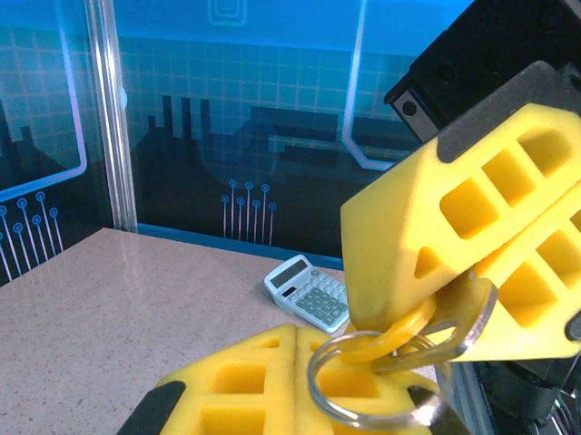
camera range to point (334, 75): 63.7 centimetres.
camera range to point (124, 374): 44.3 centimetres.
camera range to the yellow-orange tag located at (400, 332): 6.3 centimetres.
